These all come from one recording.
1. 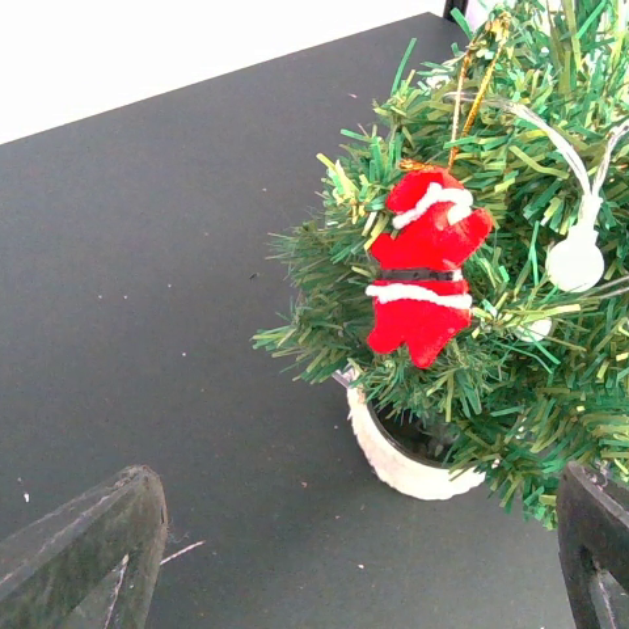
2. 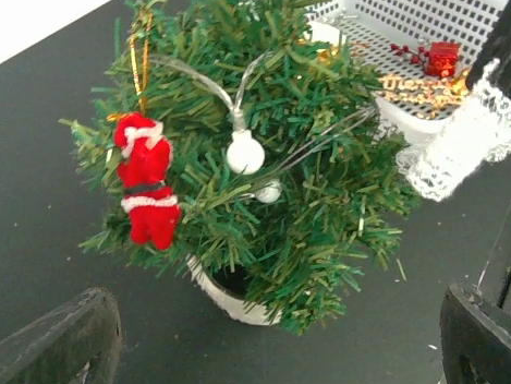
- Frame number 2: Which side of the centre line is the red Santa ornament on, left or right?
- left
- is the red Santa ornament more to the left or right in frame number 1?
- right
